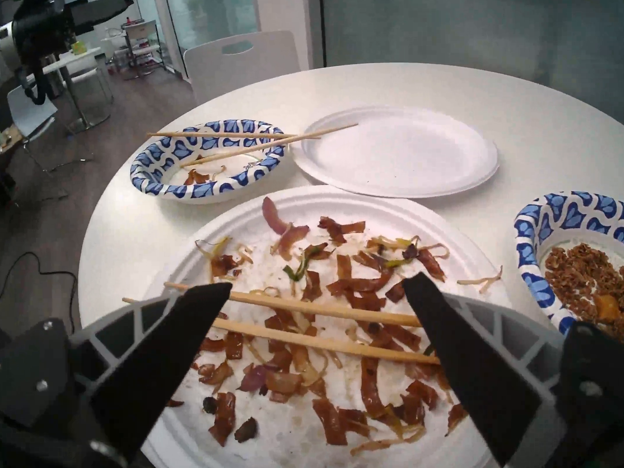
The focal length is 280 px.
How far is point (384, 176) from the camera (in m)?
0.326
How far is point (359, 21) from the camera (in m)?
1.030
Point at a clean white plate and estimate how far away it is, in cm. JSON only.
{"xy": [401, 153], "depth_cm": 36.8}
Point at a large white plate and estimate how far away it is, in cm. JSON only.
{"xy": [287, 466], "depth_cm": 12.9}
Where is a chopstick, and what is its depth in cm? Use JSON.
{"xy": [204, 160], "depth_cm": 35.6}
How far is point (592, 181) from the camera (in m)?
0.295
